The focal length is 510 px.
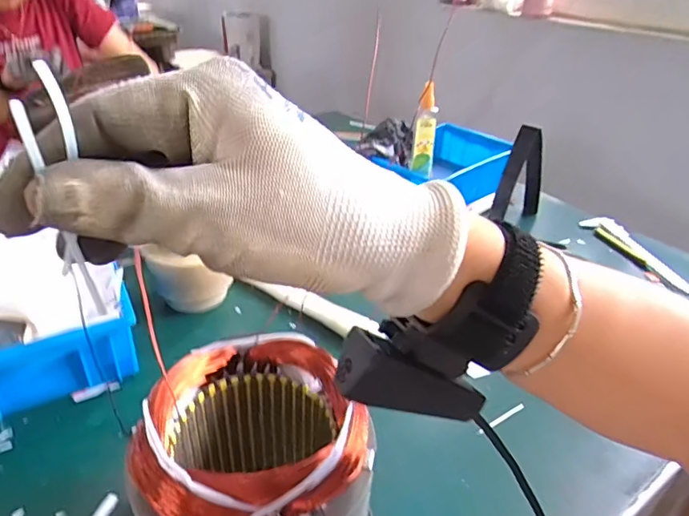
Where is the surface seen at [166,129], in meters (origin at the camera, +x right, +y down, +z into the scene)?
(-0.054, -0.039, 0.153)

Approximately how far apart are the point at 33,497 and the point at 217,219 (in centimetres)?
43.6

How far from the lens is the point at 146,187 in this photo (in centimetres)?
14.6

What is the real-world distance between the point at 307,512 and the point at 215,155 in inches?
8.72

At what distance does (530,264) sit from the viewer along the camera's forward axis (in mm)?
196

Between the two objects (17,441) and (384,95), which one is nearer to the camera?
(17,441)

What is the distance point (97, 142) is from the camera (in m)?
0.152

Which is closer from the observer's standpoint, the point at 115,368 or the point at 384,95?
the point at 115,368

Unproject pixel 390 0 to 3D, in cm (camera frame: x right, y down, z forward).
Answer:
(17.3, -96.5, 189.4)

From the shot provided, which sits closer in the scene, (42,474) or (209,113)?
(209,113)

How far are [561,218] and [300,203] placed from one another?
0.955 metres

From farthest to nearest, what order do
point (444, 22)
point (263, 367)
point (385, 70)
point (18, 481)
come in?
point (385, 70), point (444, 22), point (18, 481), point (263, 367)

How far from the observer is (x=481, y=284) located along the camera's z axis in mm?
196

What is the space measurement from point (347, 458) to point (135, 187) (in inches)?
8.71

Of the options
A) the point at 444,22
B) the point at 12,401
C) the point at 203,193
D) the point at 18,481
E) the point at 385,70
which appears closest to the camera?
the point at 203,193

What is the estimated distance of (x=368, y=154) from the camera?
3.204ft

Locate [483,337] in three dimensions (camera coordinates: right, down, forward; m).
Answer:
(0.055, 0.032, 0.201)

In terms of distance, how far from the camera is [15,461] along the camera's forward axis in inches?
18.70

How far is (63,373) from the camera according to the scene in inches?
20.64

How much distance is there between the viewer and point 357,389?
22.5cm

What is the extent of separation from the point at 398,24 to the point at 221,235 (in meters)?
1.954

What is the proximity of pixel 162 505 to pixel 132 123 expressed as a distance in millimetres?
217

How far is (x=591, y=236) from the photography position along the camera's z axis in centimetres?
93.0
